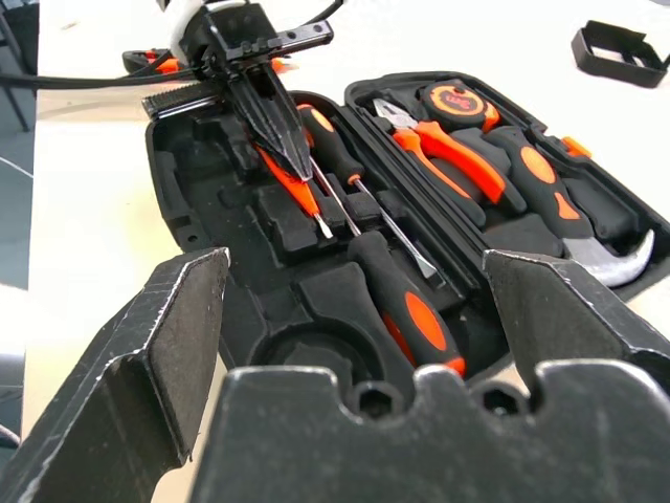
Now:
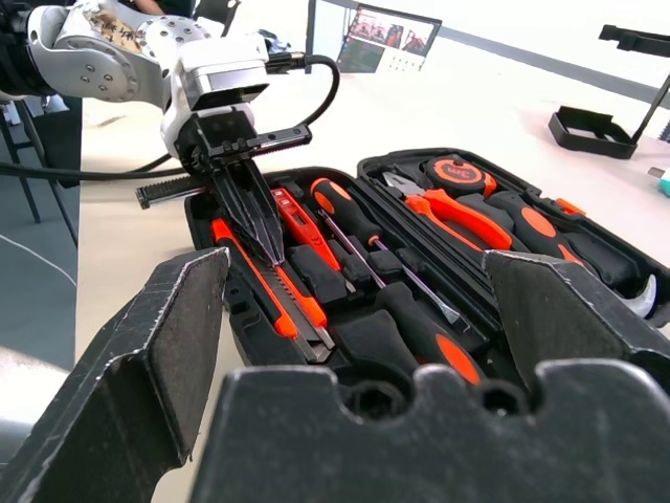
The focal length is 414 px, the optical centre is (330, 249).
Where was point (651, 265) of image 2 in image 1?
[653, 219]
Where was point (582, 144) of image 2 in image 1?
[605, 68]
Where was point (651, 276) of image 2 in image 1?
[650, 231]
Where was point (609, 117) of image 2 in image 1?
[642, 36]
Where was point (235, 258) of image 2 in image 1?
[193, 198]
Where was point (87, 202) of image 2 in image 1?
[44, 125]
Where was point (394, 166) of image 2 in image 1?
[387, 91]
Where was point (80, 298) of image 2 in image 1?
[32, 236]
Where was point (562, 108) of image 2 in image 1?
[590, 23]
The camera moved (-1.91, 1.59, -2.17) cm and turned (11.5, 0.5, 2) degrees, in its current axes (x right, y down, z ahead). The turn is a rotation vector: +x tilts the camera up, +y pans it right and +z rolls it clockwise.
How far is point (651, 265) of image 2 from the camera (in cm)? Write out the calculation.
Match in image 1: (653, 219)
Lens distortion: small
With the camera's turn undone = (653, 219) rotated by (-11.5, -0.5, -2) degrees = (648, 291)
Disparity in y = 291 - 265 = 26 px
Pixels from centre = 291 - 249 = 42 px
Depth = (focal length * move down - pixels from centre * move ahead) / disparity = (414 * 1.59 - 42 * (-2.17)) / 26 = (658.26 - (-91.14)) / 26 = 749.4 / 26 = 28.8 cm
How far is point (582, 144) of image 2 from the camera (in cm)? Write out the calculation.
Match in image 1: (605, 68)
Lens distortion: small
With the camera's turn undone = (605, 68) rotated by (-11.5, -0.5, -2) degrees = (578, 152)
Disparity in y = 152 - 144 = 8 px, too small to triangulate
Depth by eye ~ 56.7 cm
